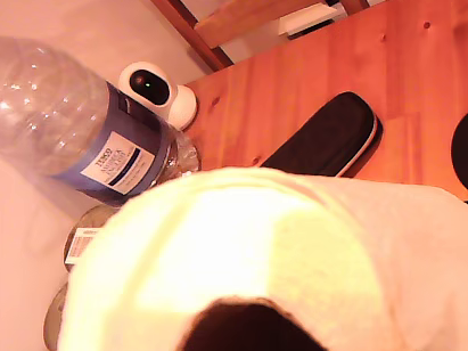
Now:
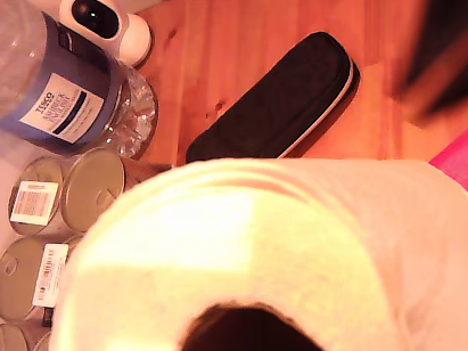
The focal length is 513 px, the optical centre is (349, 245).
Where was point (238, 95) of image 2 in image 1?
[273, 150]
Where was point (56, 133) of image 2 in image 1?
[111, 185]
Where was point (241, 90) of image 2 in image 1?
[276, 146]
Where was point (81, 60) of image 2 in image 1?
[136, 121]
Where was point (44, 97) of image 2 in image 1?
[104, 152]
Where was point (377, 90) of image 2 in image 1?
[398, 140]
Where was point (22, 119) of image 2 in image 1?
[82, 171]
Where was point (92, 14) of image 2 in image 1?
[147, 84]
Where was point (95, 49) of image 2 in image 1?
[148, 113]
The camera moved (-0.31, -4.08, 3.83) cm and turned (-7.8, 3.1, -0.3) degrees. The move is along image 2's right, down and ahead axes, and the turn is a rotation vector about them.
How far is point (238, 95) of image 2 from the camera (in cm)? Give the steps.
Match in image 1: (273, 150)
Lens distortion: small
With the camera's turn undone = (273, 150) rotated by (7.8, -3.1, 0.3) degrees = (242, 74)
Parallax in y = 74 - 95 = -21 px
Pixels from centre = 74 - 245 = -171 px
Depth = (focal length × move down - pixels from centre × move ahead) / parallax = (513 × (-4.08) - (-171) × 3.83) / (-21) = (-2093.04 - (-654.93)) / (-21) = -1438.11 / (-21) = 68.5 cm
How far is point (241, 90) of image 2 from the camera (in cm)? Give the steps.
Match in image 1: (276, 146)
Lens distortion: small
With the camera's turn undone = (276, 146) rotated by (7.8, -3.1, 0.3) degrees = (245, 69)
Parallax in y = 69 - 90 = -21 px
Pixels from centre = 69 - 245 = -176 px
Depth = (focal length × move down - pixels from centre × move ahead) / parallax = (513 × (-4.08) - (-176) × 3.83) / (-21) = (-2093.04 - (-674.08)) / (-21) = -1418.96 / (-21) = 67.6 cm
